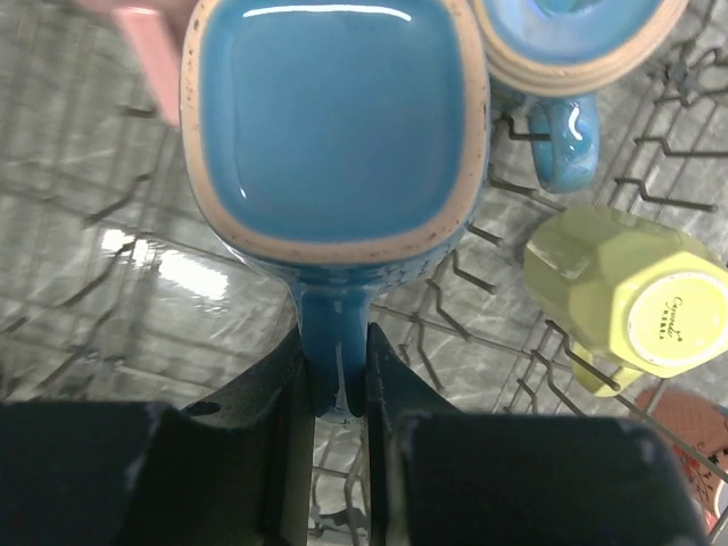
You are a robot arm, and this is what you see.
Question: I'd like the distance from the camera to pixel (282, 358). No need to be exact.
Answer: Maybe 0.11 m.

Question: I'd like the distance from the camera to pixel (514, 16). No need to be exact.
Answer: Maybe 0.16 m.

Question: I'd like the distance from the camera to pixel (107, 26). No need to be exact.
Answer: Maybe 0.26 m.

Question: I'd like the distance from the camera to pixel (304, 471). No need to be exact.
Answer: Maybe 0.10 m.

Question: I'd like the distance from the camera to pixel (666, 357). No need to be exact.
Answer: Maybe 0.21 m.

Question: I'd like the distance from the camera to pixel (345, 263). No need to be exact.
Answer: Maybe 0.09 m.

